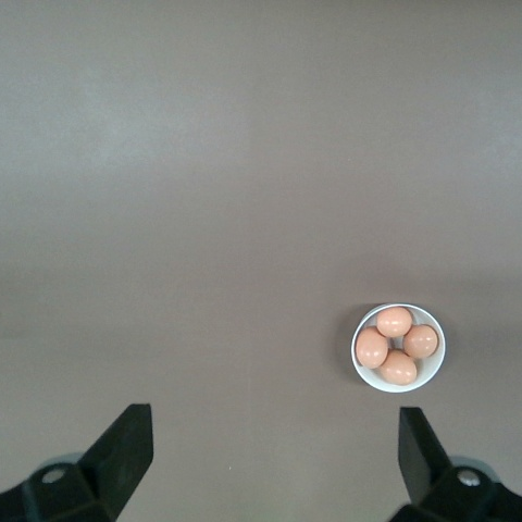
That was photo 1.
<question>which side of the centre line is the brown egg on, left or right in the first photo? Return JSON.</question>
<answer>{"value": "right"}</answer>
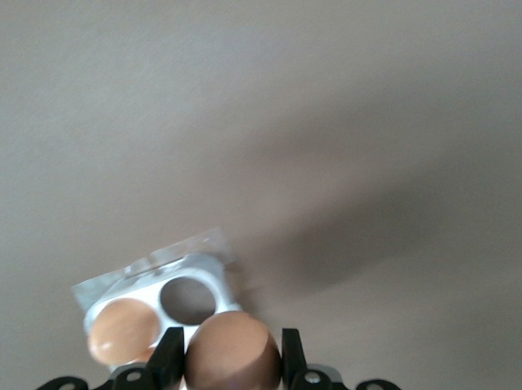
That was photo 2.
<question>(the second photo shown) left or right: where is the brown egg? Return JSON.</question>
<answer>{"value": "left"}</answer>
